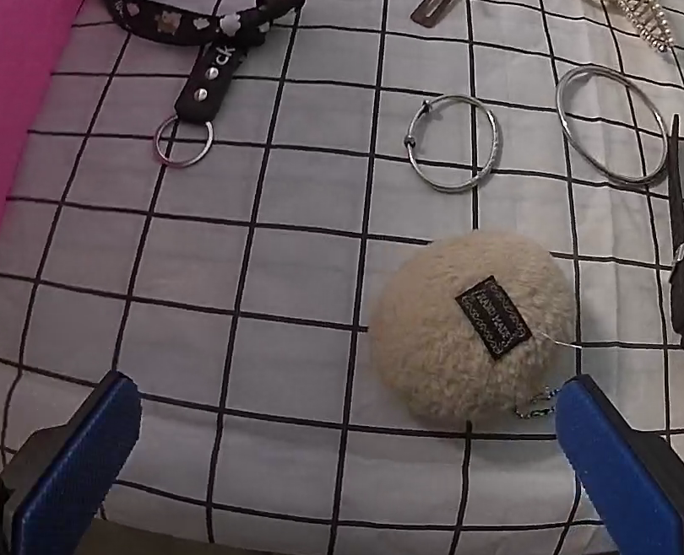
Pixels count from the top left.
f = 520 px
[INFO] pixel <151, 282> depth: 8.0 inches
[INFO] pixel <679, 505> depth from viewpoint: 2.5 inches
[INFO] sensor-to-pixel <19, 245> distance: 8.2 inches
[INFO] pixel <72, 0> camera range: 9.4 inches
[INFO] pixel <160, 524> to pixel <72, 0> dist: 10.9 inches
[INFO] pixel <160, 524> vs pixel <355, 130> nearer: pixel <160, 524>
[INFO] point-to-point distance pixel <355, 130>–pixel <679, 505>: 7.9 inches
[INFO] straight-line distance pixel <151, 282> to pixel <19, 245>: 2.9 inches
